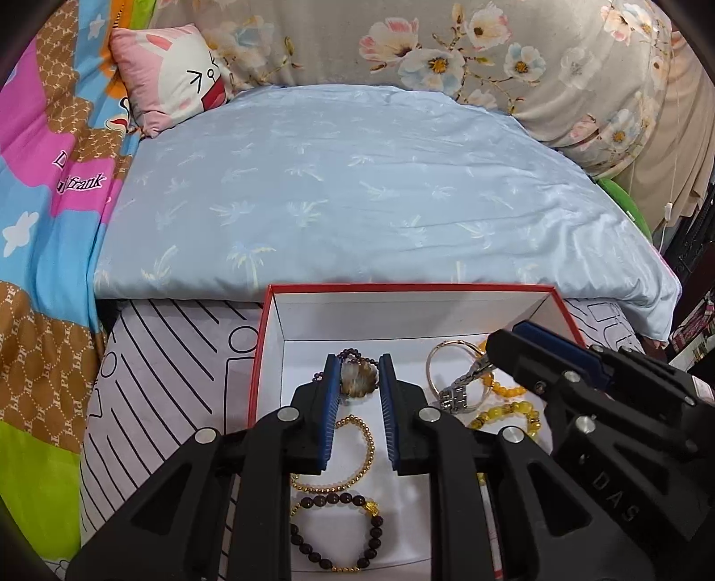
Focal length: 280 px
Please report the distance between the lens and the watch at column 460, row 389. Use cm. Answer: About 17.8 cm
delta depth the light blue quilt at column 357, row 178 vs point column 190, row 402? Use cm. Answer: About 15.9 cm
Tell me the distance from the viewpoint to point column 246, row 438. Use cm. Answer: About 7.1 cm
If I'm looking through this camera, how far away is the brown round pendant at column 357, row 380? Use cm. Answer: About 18.3 cm
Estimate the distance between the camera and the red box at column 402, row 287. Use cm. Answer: About 17.8 cm
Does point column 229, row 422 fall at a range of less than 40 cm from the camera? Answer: Yes
